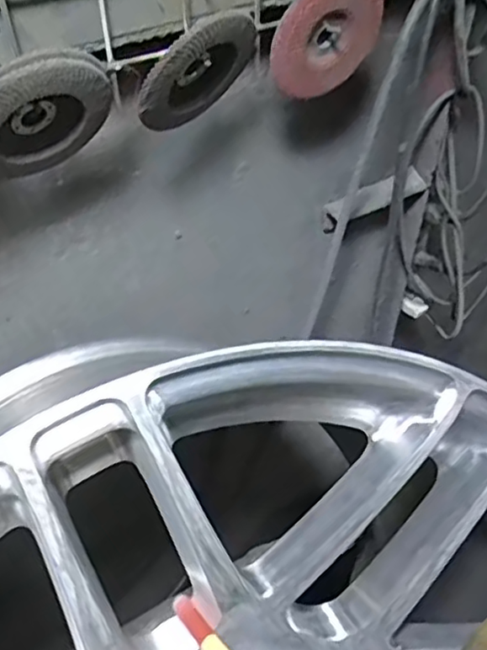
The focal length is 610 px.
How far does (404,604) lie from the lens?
350mm

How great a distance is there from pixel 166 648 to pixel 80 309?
1.000 ft

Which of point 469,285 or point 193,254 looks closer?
point 193,254

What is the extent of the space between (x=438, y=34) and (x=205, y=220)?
0.853ft

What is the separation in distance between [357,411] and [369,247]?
393 mm

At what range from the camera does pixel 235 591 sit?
0.318m

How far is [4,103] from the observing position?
1.067 ft

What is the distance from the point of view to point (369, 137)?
51.8cm

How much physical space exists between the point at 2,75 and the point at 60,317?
254 millimetres

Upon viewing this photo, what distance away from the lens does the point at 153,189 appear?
0.509 m

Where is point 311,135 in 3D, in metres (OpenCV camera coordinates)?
(0.061, -0.170, 0.555)

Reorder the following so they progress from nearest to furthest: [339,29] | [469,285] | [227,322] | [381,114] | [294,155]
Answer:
1. [339,29]
2. [381,114]
3. [294,155]
4. [227,322]
5. [469,285]

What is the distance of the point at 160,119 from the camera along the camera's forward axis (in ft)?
1.317

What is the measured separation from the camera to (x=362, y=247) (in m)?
0.695

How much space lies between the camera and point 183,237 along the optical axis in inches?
21.98

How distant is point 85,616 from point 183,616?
0.089 metres

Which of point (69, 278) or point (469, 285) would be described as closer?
point (69, 278)

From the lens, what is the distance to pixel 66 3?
34.8 centimetres

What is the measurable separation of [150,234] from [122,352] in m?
0.105

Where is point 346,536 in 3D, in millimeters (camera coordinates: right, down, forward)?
(54, 112, 322)

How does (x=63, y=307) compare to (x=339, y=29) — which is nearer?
(x=339, y=29)

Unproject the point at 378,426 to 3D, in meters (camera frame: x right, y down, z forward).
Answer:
(0.074, 0.056, 0.335)

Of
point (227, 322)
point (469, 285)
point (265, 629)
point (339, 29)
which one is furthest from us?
point (469, 285)
